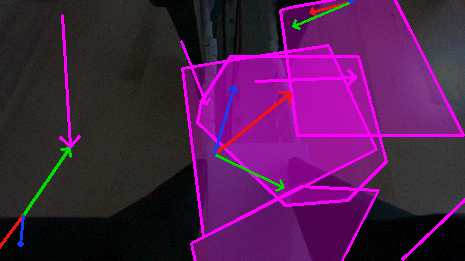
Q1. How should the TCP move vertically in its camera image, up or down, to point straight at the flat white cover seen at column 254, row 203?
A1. down

